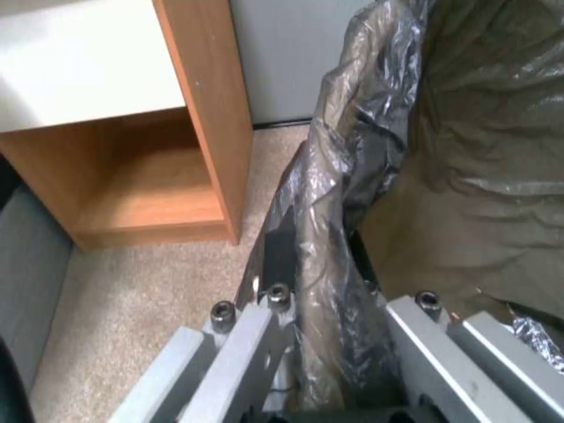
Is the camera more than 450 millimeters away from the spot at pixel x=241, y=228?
yes
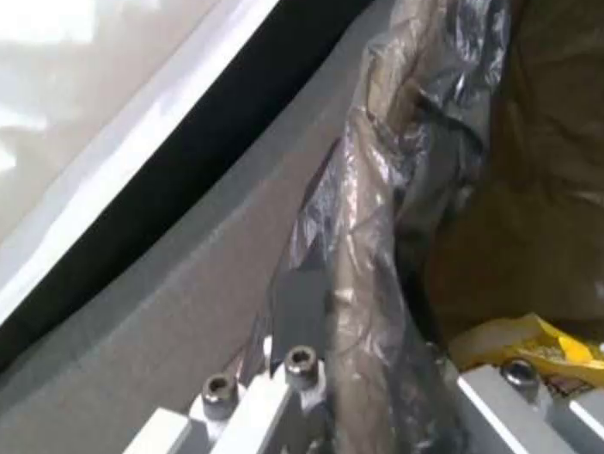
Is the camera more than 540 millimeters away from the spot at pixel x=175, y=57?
no
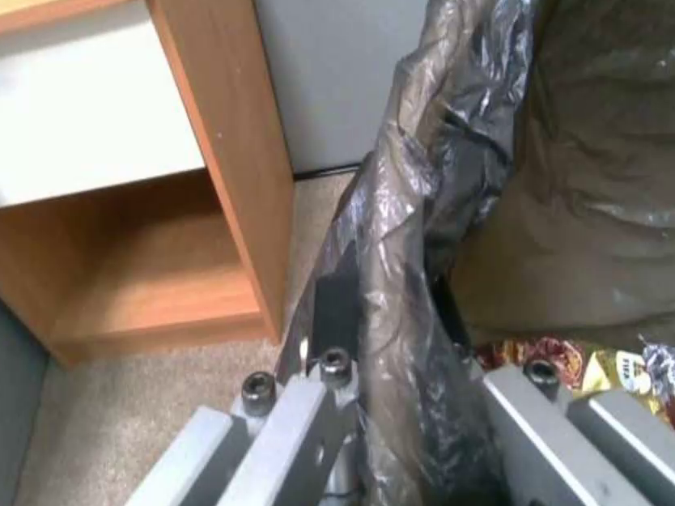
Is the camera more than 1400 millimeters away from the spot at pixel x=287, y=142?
no
